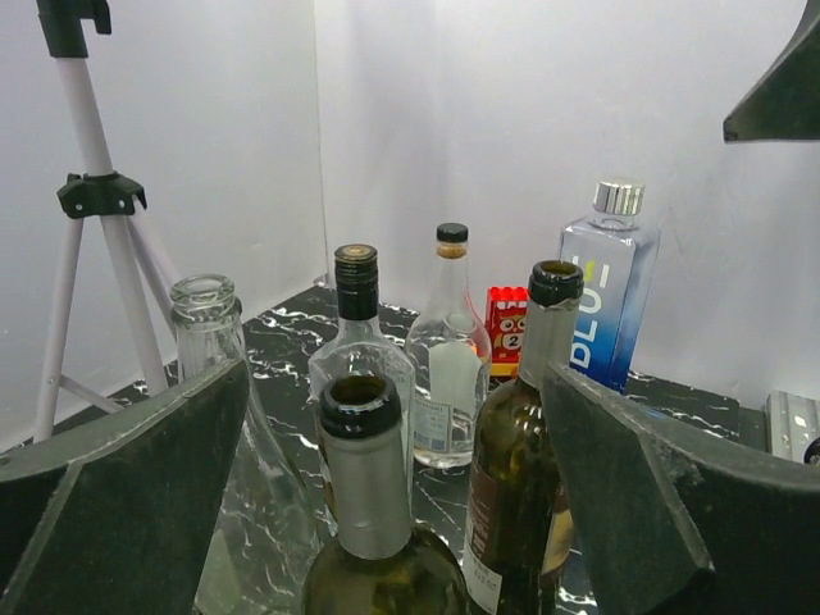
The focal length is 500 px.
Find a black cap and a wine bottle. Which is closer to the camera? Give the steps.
Black cap: at (356, 419), depth ≈ 14.5 cm
Wine bottle: at (360, 349), depth ≈ 35.0 cm
Compare the depths: 14.5 < 35.0
Closer to the camera: black cap
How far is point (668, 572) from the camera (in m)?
0.08
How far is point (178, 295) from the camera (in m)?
0.23
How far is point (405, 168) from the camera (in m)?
0.80
